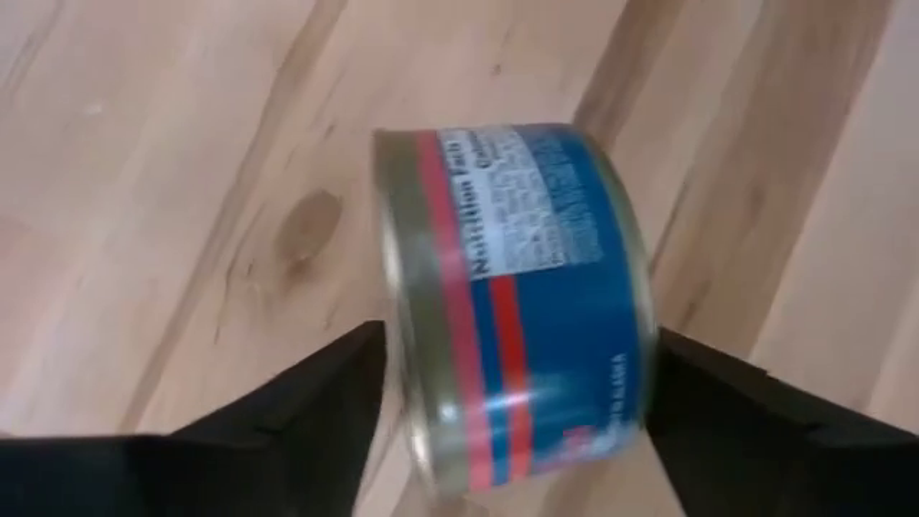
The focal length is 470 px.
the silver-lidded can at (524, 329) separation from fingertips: 36 mm
